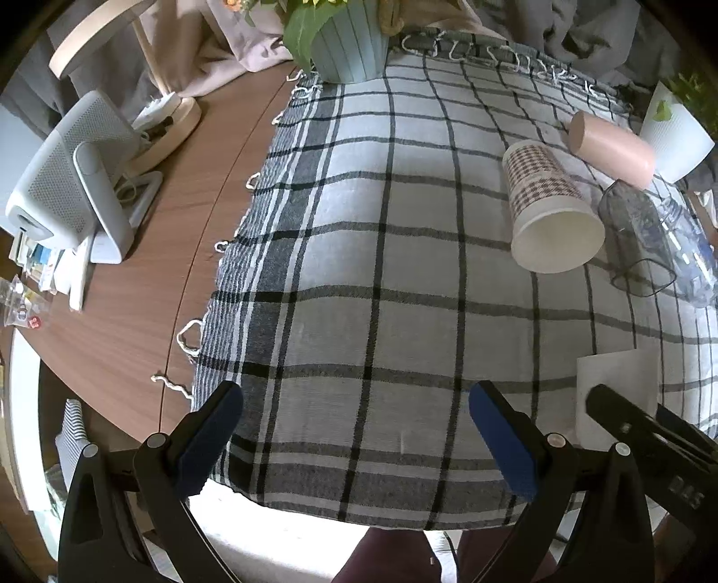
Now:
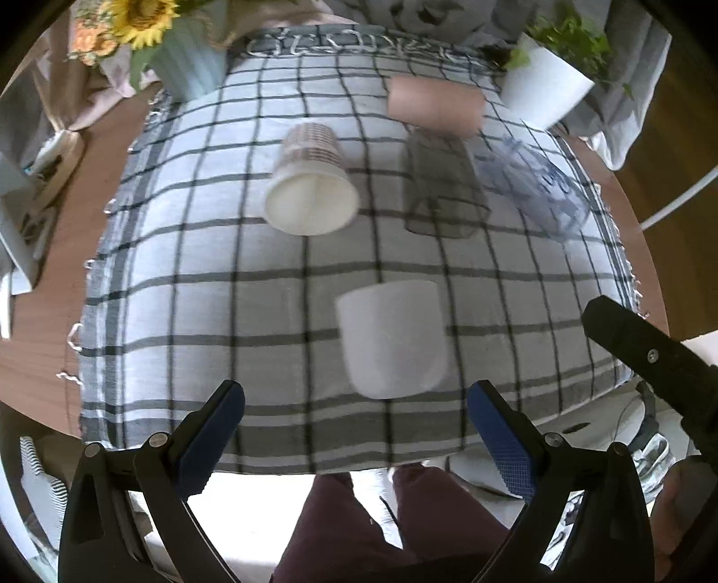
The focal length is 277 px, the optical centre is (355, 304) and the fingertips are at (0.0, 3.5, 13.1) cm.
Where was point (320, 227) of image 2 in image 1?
[554, 267]
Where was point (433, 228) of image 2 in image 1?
[625, 283]
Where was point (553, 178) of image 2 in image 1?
[701, 246]
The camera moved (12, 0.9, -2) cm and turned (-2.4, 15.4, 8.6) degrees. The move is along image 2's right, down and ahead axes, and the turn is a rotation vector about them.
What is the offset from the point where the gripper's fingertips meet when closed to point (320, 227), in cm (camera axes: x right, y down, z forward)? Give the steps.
Match in image 1: (554, 267)
Lens distortion: too large to triangulate
Depth ~ 22.1 cm
Right of the camera ~ -2.9 cm
Down from the camera ~ -6.4 cm
Offset = (right, down, depth) - fingertips = (-2.9, -6.4, 22.1) - (0.0, 3.5, 13.1) = (-2.9, -9.9, 9.0) cm
Between the fingers? no
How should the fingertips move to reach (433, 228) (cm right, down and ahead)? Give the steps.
Match in image 1: (625, 283)
Lens distortion: too large to triangulate
Depth ~ 24.0 cm
Right of the camera ~ 7.1 cm
Down from the camera ~ -7.0 cm
Offset = (right, down, depth) - fingertips = (7.1, -7.0, 24.0) - (0.0, 3.5, 13.1) = (7.1, -10.5, 10.9) cm
Between the fingers? no
